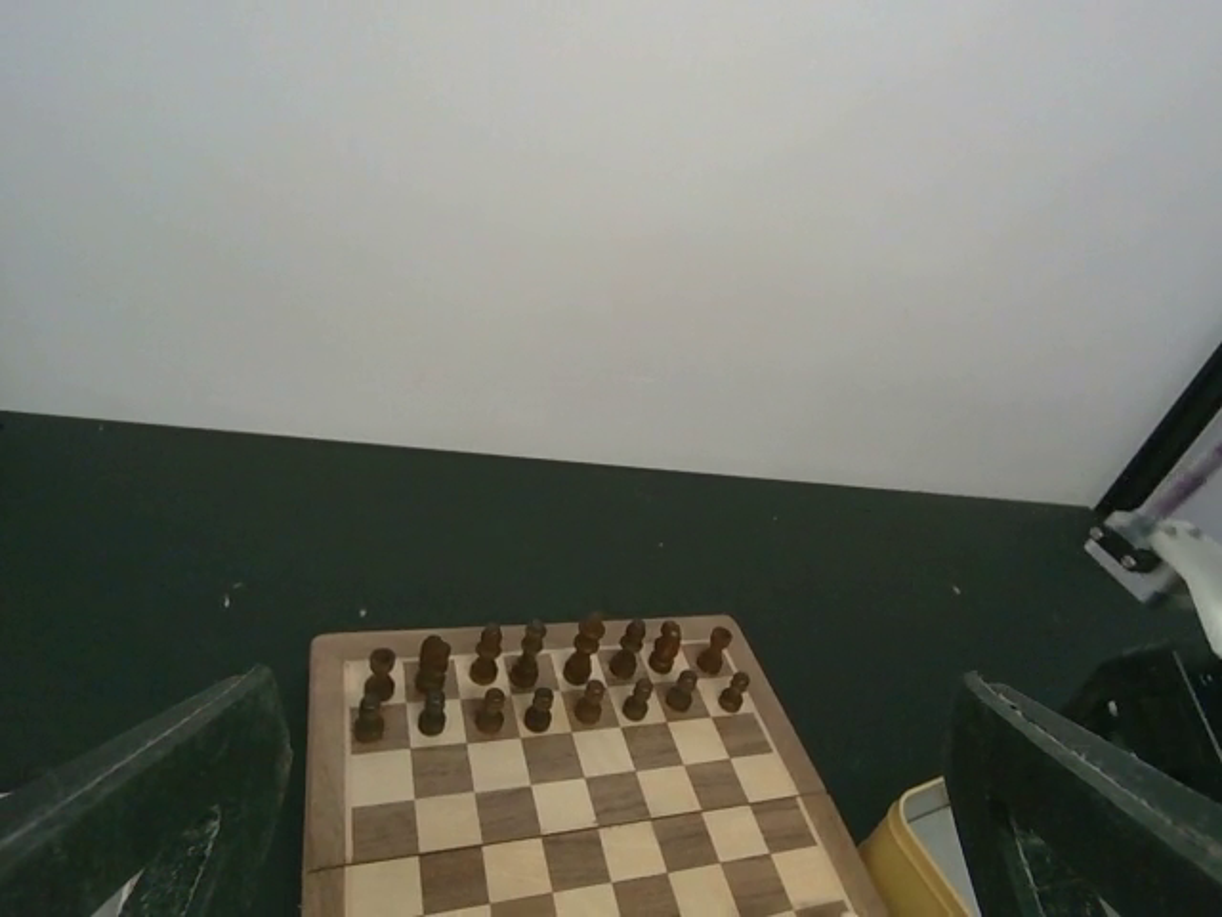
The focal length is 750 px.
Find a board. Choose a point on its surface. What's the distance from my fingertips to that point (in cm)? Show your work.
Where the fingertips would meet: at (617, 722), depth ≈ 9.6 cm
Board: at (697, 810), depth ≈ 41.1 cm
Forward = object depth - fingertip depth = 41.1 - 9.6 = 31.5 cm
Right of the fingertips ≈ 4.6 cm
Down from the fingertips ≈ 15.8 cm
Straight-line distance = sqrt(forward^2 + right^2 + down^2) = sqrt(31.5^2 + 4.6^2 + 15.8^2) = 35.5 cm
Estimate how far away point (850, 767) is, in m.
0.490
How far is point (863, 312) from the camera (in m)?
0.696
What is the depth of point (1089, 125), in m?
0.625
